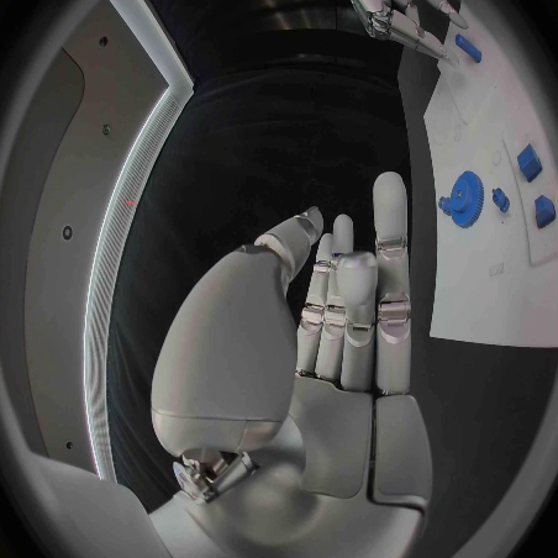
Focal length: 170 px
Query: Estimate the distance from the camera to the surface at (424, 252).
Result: Approx. 271 millimetres
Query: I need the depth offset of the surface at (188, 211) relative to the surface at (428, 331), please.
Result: Approx. 586 millimetres
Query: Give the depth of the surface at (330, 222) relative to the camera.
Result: Approx. 568 millimetres
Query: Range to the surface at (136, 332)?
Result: Approx. 775 millimetres
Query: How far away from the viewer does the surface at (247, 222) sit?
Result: Approx. 666 millimetres
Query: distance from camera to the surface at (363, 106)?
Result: Approx. 579 millimetres
